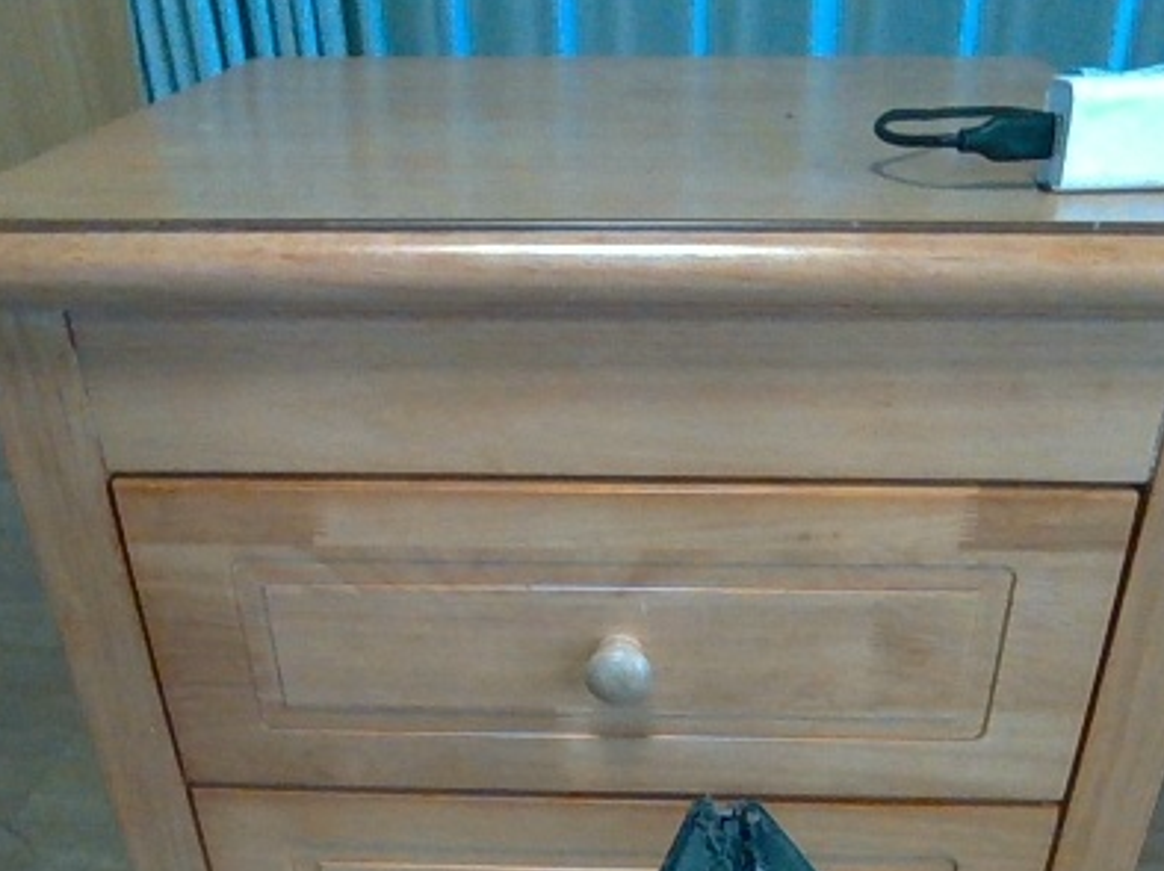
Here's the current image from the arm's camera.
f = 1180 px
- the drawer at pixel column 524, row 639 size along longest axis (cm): 37.3
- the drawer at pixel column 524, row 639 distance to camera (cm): 46.1
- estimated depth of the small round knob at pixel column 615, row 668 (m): 0.445
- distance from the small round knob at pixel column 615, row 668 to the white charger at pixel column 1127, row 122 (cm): 26.1
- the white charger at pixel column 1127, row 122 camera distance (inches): 15.6
